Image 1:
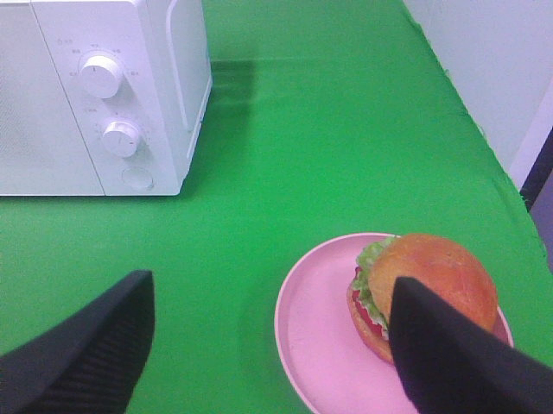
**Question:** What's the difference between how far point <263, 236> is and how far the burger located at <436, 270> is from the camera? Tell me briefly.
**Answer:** Estimated 163 millimeters.

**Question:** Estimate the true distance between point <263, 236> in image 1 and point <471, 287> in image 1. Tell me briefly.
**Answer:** Best guess: 237 millimeters.

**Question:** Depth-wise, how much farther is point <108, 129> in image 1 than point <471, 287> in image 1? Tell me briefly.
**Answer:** 127 millimeters.

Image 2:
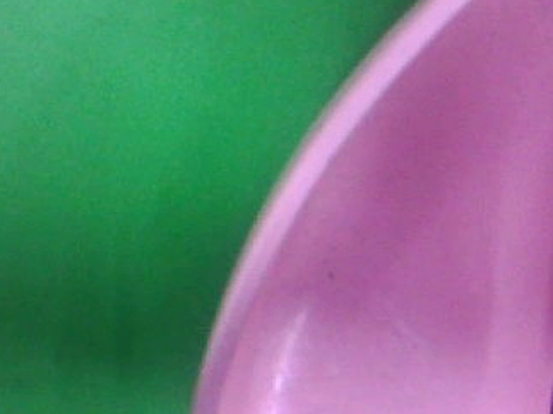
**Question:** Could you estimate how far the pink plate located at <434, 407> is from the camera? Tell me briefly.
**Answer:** 137 millimeters, roughly.

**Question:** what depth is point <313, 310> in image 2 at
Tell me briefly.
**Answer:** I'd estimate 131 millimeters.

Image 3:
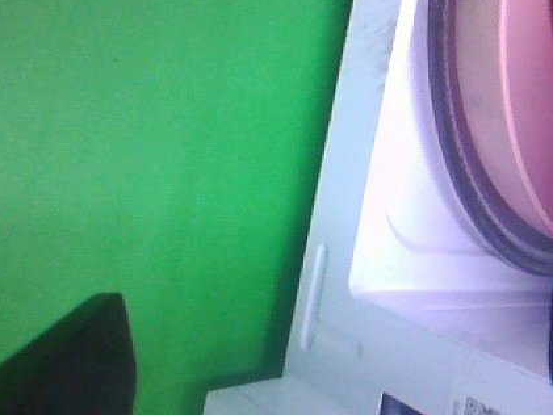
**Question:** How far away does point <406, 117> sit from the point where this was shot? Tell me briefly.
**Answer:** Around 230 millimeters.

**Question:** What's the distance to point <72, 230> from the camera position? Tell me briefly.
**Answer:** 229 millimeters or so.

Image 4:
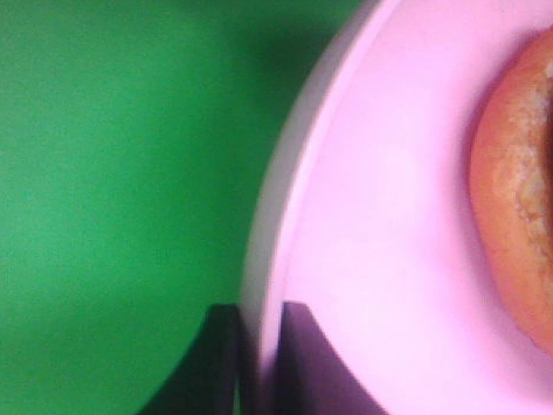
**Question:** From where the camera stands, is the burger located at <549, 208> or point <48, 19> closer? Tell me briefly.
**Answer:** The burger located at <549, 208>, I think.

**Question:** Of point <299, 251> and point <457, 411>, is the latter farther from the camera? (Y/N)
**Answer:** Y

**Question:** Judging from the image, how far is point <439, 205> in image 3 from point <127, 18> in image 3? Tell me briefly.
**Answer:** About 133 millimeters.

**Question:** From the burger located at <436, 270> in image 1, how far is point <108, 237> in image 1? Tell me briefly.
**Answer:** About 365 millimeters.

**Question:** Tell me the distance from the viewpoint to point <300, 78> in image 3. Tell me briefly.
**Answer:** Somewhere near 267 millimeters.

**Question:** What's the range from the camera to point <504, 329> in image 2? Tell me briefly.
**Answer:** It's roughly 136 millimeters from the lens.

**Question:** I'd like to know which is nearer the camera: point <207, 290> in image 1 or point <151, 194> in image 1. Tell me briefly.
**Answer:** Point <207, 290> in image 1 sits closer.

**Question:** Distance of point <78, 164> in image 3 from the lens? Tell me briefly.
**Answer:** Looks like 224 millimeters.

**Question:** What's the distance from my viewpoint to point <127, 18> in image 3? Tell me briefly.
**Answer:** About 221 millimeters.

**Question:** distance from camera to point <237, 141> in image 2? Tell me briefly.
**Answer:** The depth is 136 millimeters.

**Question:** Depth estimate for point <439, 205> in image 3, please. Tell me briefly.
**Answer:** Its depth is about 251 millimeters.

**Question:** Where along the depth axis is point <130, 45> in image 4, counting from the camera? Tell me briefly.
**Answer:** It's roughly 185 millimeters from the lens.

